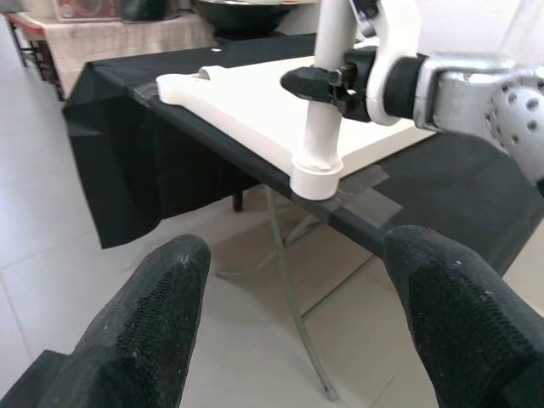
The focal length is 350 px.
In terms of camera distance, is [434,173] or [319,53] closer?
[319,53]

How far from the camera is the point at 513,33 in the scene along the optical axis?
2.546 ft

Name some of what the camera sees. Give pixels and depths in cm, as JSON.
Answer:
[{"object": "black-draped bench", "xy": [127, 136], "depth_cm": 84.5}]

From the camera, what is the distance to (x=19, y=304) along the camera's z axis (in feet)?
3.322

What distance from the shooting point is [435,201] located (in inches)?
15.81

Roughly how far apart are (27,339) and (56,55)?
79.2 centimetres

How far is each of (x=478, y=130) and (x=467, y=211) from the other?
0.176 meters

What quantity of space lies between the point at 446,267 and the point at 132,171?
3.022ft

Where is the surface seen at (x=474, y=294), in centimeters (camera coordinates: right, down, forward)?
(3.8, 1.8, 6.6)

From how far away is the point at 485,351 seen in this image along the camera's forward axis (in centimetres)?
6.1

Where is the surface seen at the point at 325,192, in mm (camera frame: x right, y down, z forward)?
(54, -10, 375)

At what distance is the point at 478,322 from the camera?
6.3 centimetres

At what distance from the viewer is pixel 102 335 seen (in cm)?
6.1

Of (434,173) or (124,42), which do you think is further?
(124,42)

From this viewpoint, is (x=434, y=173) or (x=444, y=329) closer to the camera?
(x=444, y=329)

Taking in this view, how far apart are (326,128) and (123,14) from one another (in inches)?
40.03

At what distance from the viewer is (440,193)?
41.6cm

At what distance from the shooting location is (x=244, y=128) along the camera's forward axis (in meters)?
0.465
